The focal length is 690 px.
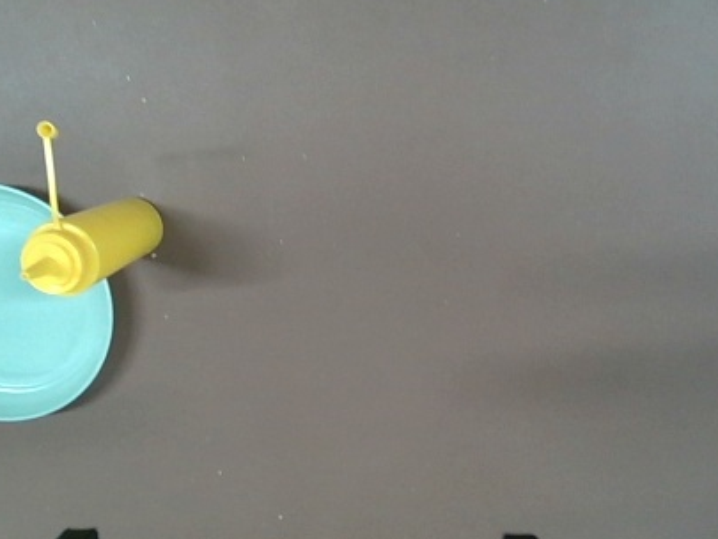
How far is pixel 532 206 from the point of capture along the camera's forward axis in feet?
1.758

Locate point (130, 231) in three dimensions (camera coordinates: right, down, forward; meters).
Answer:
(-0.161, -0.027, 0.481)

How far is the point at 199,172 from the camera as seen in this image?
53.9 centimetres

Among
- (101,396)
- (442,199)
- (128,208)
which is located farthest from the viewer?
(101,396)

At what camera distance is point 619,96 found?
20.43 inches

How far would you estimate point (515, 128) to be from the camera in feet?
1.725

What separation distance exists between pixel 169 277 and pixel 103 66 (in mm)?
170

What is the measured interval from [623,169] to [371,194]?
0.193 m

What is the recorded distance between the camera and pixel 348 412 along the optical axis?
1.879 feet

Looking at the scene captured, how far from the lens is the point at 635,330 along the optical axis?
55.1cm

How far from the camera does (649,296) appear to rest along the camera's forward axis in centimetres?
54.6

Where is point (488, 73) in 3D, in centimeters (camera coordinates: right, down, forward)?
(9.6, -14.6, 51.9)

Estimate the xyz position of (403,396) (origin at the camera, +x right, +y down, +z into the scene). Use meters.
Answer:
(0.037, 0.106, 0.568)

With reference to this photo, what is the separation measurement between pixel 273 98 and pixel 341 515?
35.5 centimetres

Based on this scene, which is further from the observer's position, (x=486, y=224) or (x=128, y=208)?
(x=486, y=224)

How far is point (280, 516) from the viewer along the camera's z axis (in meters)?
0.594

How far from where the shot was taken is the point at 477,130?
527mm

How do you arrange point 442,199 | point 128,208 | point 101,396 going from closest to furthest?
point 128,208 → point 442,199 → point 101,396

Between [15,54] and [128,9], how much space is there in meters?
0.097

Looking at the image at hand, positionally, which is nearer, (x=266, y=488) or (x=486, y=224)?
(x=486, y=224)

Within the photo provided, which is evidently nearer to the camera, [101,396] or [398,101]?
[398,101]

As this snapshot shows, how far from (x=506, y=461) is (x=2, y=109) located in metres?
0.499

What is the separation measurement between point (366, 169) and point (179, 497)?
1.078 ft
